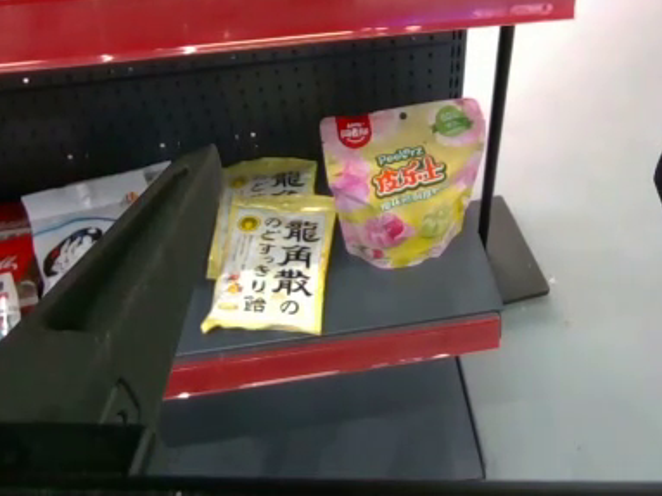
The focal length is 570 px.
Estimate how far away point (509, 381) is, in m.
1.166
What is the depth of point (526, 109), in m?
1.716
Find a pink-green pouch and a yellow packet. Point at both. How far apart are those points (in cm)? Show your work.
Pink-green pouch: at (398, 184), depth ≈ 62.2 cm
Yellow packet: at (273, 263), depth ≈ 67.2 cm
Gap across the image ≈ 17.3 cm
Depth gap = 67.2 - 62.2 = 5.0 cm
Distance = √(gap across the image² + depth gap²) = √(17.3² + 5.0²) = 18.0 cm
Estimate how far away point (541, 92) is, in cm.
176.7
